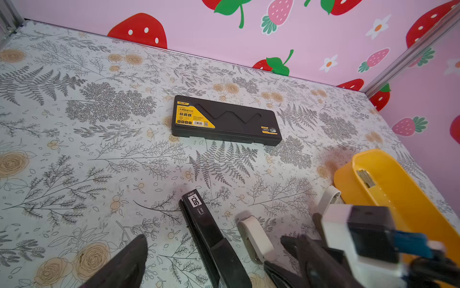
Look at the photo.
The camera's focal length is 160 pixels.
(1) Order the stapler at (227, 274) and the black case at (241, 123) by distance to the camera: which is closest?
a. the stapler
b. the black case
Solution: a.
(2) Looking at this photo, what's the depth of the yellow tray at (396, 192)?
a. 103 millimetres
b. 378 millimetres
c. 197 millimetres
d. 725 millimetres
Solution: b.
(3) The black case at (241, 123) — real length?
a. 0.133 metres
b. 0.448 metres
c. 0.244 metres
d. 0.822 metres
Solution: c.
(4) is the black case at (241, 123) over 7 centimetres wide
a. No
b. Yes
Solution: b.
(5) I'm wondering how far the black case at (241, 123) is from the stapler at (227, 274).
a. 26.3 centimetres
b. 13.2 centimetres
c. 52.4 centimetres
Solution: a.
